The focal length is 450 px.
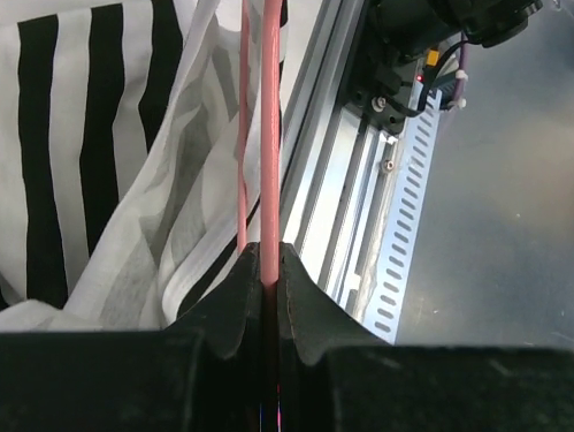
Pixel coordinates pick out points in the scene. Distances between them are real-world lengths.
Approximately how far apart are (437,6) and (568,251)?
36.2cm

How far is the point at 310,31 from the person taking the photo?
1.198 feet

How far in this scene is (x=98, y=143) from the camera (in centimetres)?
23.9

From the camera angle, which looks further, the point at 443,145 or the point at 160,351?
the point at 443,145

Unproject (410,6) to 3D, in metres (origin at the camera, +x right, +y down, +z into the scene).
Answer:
(0.099, -0.169, 0.358)

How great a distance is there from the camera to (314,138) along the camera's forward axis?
352 millimetres

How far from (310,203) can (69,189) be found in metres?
0.175

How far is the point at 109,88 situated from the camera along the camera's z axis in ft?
0.793

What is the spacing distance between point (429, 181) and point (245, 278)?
13.55 inches

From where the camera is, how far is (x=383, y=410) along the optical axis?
31 millimetres

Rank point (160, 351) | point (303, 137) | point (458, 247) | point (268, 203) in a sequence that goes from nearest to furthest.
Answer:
point (160, 351), point (268, 203), point (303, 137), point (458, 247)

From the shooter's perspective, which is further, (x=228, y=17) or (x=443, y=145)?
(x=443, y=145)

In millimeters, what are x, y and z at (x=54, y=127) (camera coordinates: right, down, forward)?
(-117, -45, 219)

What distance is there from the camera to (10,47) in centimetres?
20.1

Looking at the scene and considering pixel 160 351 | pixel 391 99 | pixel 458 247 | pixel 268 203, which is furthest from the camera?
pixel 458 247

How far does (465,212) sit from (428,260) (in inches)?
2.98

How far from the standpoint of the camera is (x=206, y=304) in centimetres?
9.4

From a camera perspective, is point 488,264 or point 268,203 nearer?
point 268,203

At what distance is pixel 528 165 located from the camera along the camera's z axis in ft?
1.718

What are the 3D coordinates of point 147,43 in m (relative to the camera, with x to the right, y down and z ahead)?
(-0.083, -0.103, 0.260)

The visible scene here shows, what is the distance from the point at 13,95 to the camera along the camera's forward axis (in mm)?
198

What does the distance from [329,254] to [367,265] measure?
38mm

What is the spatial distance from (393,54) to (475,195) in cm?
16.7
